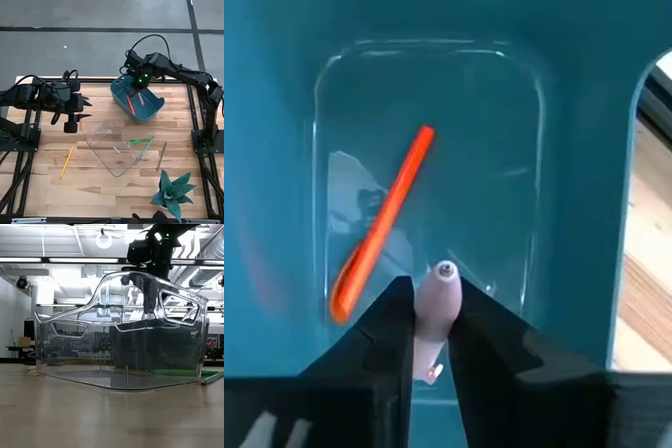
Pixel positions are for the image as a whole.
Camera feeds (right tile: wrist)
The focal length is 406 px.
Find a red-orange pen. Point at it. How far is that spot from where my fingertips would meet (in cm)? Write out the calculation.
Where the fingertips would meet: at (433, 294), depth ≈ 10.9 cm
Red-orange pen: at (386, 223), depth ≈ 26.6 cm
Forward = object depth − fingertip depth = 26.6 − 10.9 = 15.7 cm
Right of the fingertips ≈ -1.6 cm
Down from the fingertips ≈ -2.0 cm
Straight-line distance = √(forward² + right² + down²) = √(15.7² + (-1.6)² + (-2.0)²) = 15.9 cm
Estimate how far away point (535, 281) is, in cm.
26.6
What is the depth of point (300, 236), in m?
0.254
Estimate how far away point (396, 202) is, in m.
0.264
